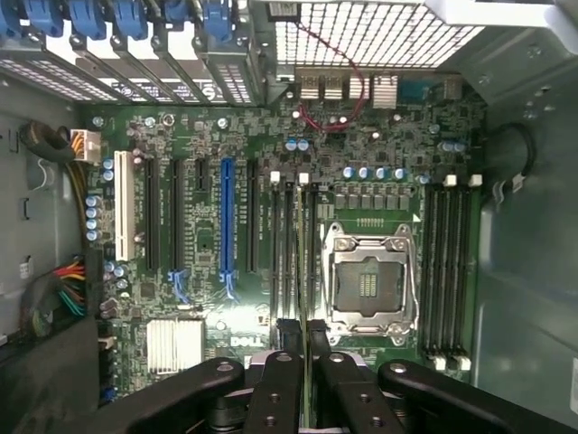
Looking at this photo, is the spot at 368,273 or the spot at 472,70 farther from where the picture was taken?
The spot at 368,273
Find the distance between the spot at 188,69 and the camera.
8.0 inches
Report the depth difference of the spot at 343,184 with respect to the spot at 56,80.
2.6 inches
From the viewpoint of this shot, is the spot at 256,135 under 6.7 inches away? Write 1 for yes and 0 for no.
0
